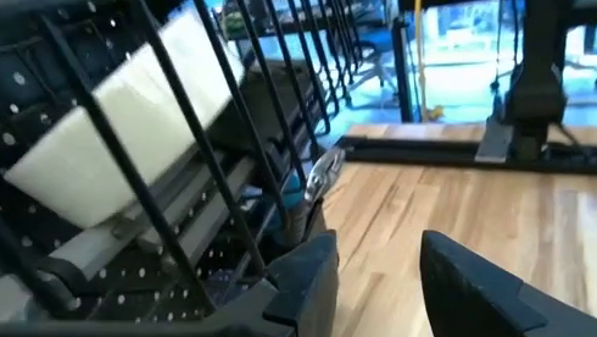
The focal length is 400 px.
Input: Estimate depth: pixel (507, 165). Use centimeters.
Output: 64.9cm
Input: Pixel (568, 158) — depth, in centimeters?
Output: 61.3cm
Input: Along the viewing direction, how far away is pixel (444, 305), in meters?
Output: 0.084m
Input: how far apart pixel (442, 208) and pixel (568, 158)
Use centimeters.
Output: 22.9cm
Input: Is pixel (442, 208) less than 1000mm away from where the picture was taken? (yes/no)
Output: yes
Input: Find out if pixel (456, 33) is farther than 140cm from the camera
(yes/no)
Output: yes
